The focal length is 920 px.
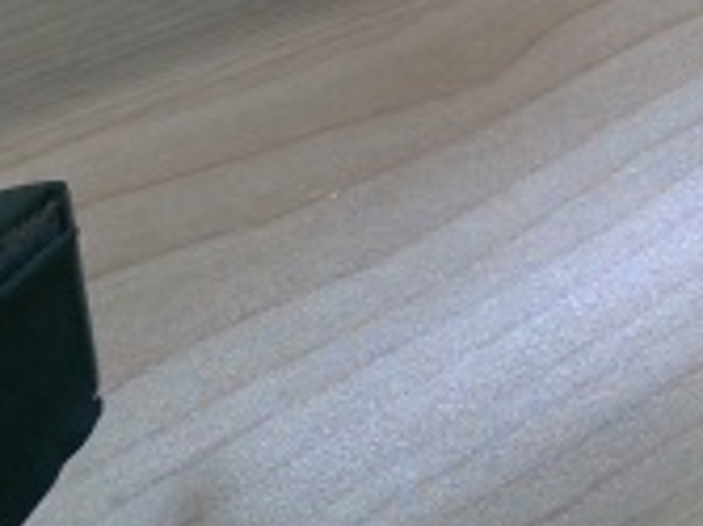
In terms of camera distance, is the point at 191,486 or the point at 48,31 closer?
the point at 191,486

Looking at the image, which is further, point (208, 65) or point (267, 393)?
point (208, 65)

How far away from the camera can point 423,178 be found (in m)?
0.15

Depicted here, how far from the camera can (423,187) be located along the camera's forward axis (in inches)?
5.77

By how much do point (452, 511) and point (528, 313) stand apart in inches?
1.23

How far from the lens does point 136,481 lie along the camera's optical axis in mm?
128

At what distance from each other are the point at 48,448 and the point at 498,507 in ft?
0.20

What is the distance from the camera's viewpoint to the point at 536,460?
12.6 cm

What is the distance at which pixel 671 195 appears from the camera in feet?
0.47

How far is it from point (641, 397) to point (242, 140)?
0.07 m

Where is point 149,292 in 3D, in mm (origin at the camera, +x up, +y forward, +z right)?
(-4, 140, -29)

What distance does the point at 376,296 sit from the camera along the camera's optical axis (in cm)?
13.8

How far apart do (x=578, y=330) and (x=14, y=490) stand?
0.08 metres

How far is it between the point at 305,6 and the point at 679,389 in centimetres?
9.3

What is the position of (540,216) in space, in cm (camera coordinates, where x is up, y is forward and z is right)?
(0.7, 14.3, 3.0)

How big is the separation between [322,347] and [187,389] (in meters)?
0.02

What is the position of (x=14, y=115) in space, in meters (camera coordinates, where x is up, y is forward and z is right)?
(0.024, 0.157, -0.054)

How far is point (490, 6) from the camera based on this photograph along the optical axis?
16.4 cm

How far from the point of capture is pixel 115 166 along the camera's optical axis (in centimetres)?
15.1

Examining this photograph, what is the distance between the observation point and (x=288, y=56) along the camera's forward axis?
16.0 cm

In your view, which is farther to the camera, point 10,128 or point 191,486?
point 10,128
